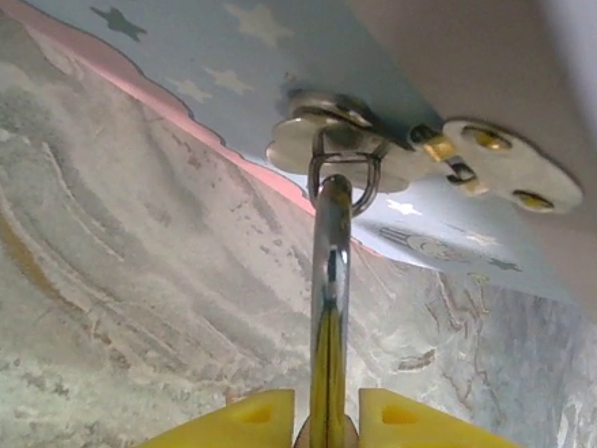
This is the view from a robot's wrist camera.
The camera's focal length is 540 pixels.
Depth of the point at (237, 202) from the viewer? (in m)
Approx. 0.113 meters.
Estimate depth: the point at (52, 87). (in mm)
Approx. 82 millimeters.
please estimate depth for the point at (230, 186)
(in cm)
Approx. 11.1 centimeters.
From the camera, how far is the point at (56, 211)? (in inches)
Approx. 3.4 inches.
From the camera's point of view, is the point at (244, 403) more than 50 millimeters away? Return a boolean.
True
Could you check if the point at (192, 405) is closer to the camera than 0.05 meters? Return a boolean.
False
